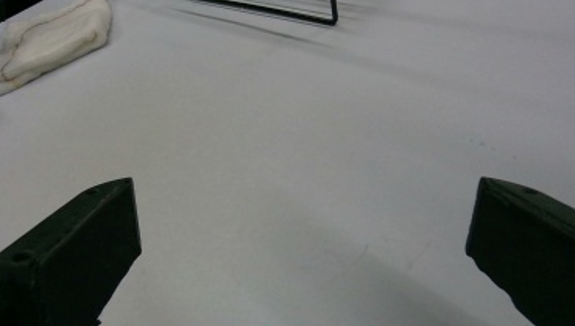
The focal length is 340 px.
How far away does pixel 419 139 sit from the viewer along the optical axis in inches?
7.10

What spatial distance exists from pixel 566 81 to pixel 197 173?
0.207 metres

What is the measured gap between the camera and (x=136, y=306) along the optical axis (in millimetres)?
151

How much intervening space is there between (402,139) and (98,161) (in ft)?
0.641

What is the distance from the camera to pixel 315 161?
18.6 cm

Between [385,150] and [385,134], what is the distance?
0.011 metres

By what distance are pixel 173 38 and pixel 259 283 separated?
0.263m

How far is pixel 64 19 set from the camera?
0.395 m

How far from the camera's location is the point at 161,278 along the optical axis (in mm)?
158

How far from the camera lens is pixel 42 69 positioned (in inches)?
12.97

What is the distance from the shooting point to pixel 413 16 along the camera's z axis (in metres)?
0.257

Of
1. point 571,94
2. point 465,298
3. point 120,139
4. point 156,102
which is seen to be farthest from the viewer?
point 156,102

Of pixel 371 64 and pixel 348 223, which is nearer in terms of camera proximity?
pixel 348 223

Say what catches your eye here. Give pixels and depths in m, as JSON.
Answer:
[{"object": "cloth", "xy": [45, 41], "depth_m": 0.355}]

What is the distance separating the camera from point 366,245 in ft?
0.487

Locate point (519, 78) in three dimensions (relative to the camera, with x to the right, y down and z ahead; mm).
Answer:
(129, -47, 194)

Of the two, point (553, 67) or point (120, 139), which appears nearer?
point (553, 67)

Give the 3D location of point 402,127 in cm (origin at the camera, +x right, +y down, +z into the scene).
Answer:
(6.3, -2.0, 18.9)
